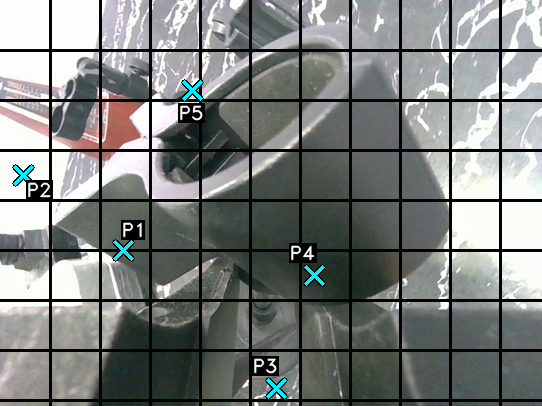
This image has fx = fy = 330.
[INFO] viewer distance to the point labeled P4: 3 inches.
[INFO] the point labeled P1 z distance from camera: 4 inches.
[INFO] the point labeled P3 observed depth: 14 inches.
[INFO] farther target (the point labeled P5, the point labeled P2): The point labeled P2.
